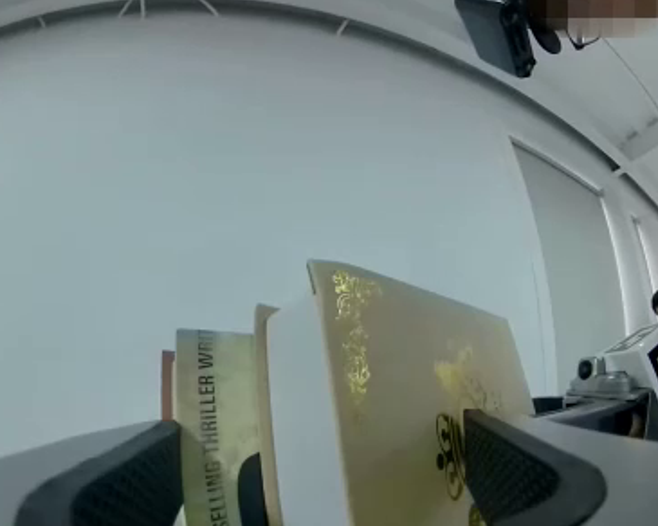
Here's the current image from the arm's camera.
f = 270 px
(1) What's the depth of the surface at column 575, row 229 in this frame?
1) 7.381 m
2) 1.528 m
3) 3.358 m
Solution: 2)
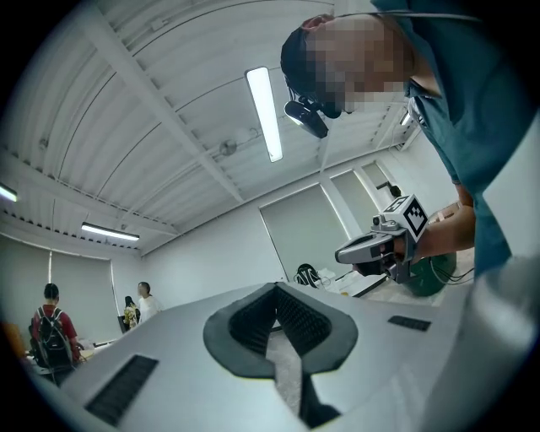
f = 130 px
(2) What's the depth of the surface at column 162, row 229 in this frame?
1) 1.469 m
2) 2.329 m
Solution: 2)
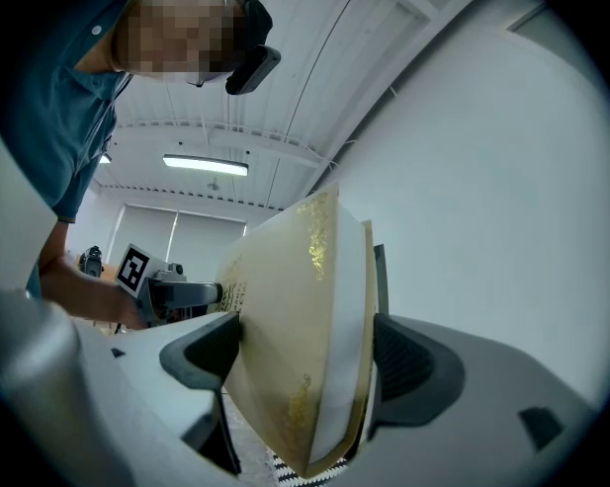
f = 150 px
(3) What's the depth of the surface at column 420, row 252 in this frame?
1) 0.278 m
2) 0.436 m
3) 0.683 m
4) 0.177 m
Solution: 3)
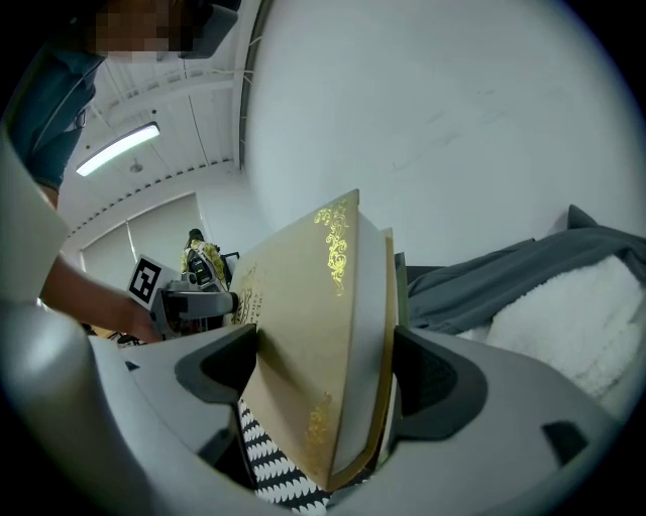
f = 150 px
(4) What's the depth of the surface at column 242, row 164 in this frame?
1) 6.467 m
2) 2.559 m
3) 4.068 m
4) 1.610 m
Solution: 2)
